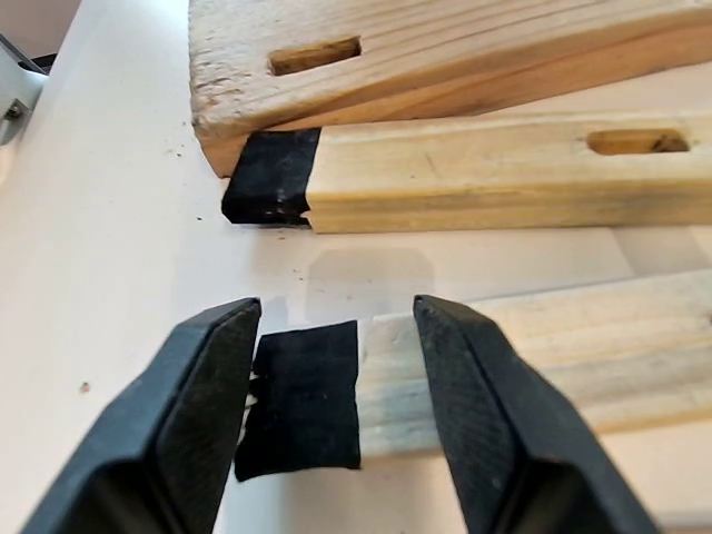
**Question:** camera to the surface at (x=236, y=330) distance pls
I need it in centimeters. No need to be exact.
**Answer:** 8 cm from the camera.

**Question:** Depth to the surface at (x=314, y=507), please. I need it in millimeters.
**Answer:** Roughly 89 mm from the viewpoint.

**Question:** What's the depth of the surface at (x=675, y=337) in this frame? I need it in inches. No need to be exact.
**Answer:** 3 in from the camera.

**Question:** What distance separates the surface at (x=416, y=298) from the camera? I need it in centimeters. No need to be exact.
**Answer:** 10 cm from the camera.

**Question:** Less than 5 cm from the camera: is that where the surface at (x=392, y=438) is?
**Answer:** No.

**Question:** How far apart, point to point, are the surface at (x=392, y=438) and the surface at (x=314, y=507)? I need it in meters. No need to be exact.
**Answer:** Around 0.03 m.

